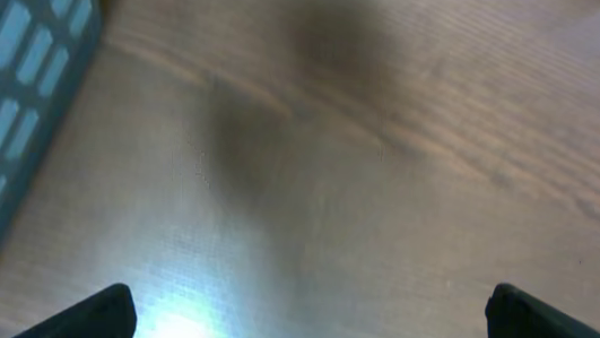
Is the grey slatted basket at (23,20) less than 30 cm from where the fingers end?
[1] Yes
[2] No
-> [1] Yes
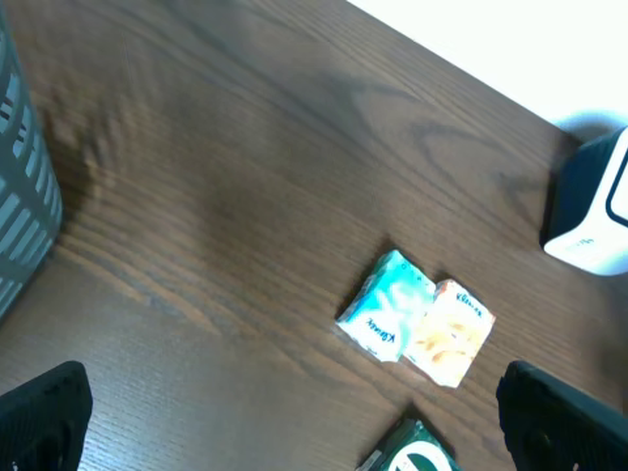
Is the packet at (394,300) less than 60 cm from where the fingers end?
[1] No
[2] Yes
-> [2] Yes
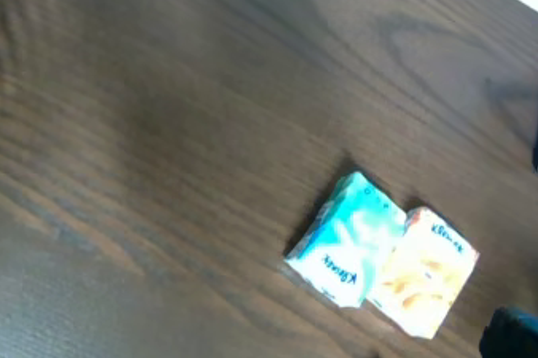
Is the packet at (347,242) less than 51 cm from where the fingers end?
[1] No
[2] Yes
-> [2] Yes
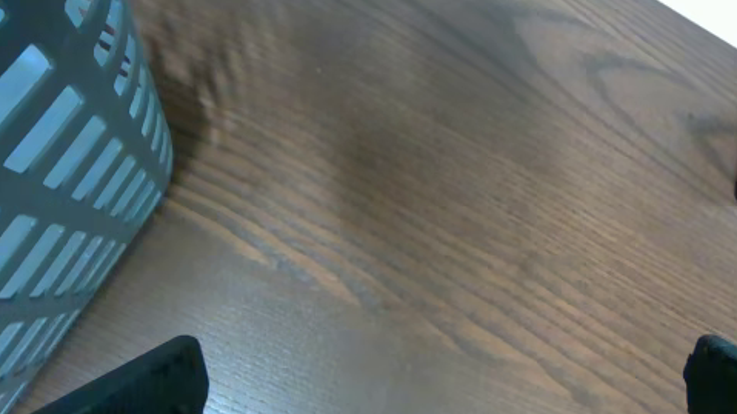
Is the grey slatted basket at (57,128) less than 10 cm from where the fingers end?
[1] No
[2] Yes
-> [1] No
